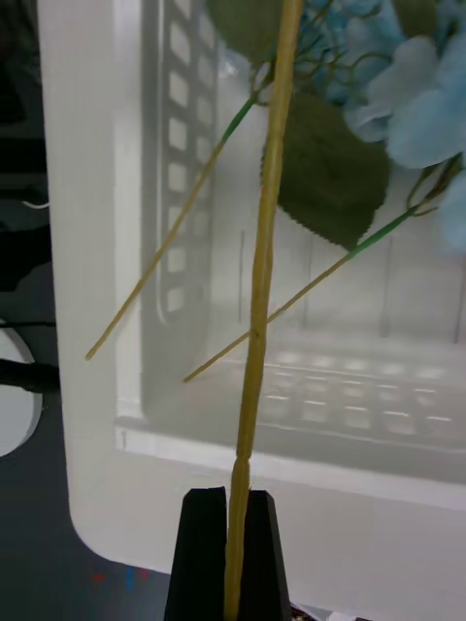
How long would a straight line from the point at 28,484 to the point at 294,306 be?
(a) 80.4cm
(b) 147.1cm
b
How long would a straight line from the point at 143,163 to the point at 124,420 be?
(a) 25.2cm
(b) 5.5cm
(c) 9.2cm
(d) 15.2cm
d
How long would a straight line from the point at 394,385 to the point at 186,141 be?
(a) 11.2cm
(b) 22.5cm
b
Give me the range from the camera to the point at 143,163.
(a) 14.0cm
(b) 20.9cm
b
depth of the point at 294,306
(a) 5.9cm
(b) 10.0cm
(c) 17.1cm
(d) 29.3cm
d
